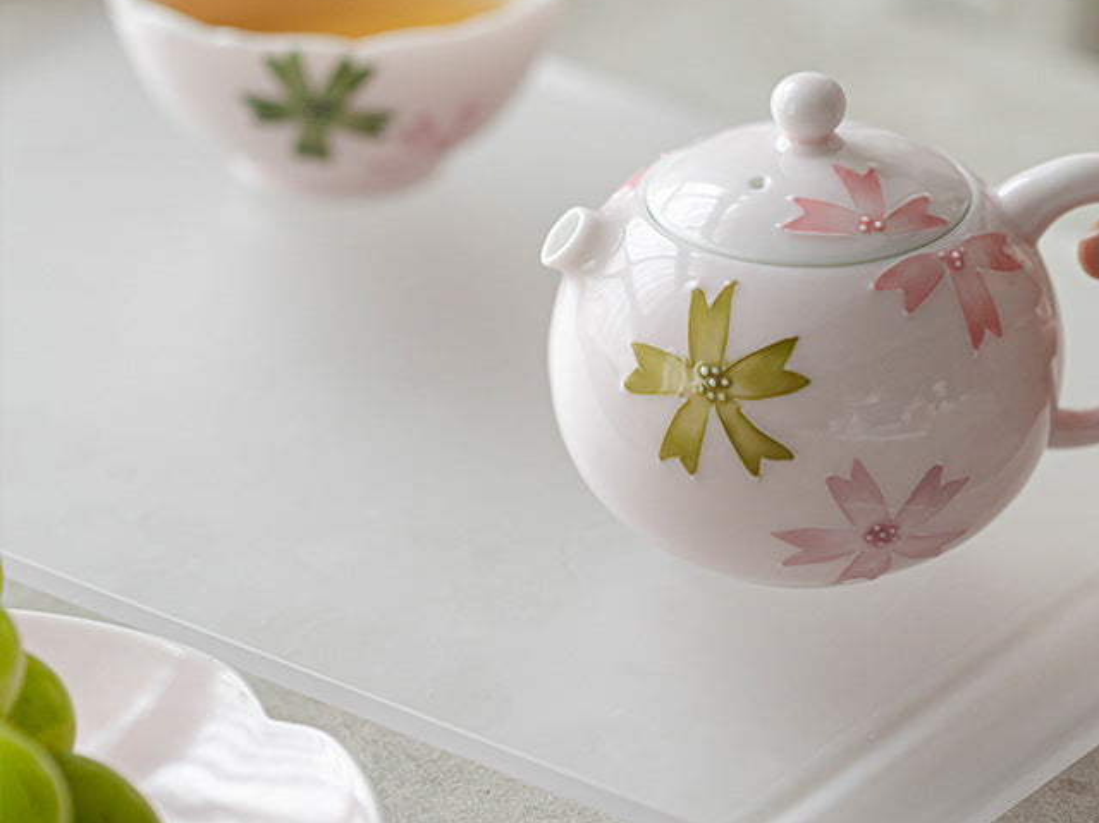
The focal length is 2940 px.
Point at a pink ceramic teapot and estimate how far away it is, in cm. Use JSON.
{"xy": [821, 346], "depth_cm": 46.5}
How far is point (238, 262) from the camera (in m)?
0.62
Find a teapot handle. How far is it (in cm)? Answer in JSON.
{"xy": [1046, 208], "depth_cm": 49.4}
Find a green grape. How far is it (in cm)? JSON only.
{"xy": [112, 815], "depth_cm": 41.6}
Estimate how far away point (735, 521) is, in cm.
47.9
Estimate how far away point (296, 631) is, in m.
0.50
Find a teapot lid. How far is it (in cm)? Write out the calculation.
Position in the image: (807, 186)
Endpoints: (645, 186), (972, 189)
Size in pixels = sqrt((972 - 645)^2 + (189 - 186)^2) = 327 px
Physical size ≈ 5.3 cm
Depth = focal length * physical size / size in pixels = 2940 * 5.3 / 327 = 47.7 cm
